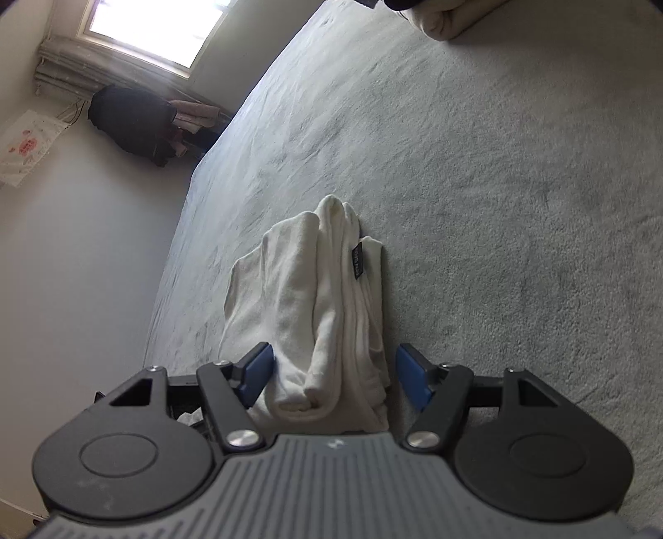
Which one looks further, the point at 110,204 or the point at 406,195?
the point at 110,204

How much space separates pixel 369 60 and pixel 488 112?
24.1 cm

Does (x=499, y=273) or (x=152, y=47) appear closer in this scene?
(x=499, y=273)

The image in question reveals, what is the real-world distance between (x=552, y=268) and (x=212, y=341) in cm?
42.2

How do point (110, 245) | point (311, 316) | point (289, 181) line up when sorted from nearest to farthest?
point (311, 316) → point (289, 181) → point (110, 245)

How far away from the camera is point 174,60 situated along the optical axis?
1.918 meters

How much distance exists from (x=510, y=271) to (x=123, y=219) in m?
2.407

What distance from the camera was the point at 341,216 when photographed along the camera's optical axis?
0.589 ft

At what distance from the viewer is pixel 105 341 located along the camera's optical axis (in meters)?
1.474

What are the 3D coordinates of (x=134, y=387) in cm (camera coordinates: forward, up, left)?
(7.1, -3.2, 5.7)

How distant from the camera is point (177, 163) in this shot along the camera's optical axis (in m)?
2.375

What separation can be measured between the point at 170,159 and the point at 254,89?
1.543m

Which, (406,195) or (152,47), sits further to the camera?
(152,47)

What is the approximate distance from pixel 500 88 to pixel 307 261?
16.5 centimetres

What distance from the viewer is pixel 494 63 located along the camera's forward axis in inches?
6.17

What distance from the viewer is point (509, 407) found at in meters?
0.063

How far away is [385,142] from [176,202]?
8.037 ft

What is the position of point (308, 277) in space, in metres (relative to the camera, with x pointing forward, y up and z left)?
(0.153, -0.001, 0.012)

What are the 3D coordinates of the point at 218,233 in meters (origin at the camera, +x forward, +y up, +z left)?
(0.607, 0.089, 0.239)

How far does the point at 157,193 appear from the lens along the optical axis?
84.46 inches

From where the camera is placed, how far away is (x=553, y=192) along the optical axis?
110 millimetres

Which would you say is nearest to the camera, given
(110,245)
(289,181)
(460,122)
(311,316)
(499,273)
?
(499,273)

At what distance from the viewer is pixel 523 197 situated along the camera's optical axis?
4.82 inches
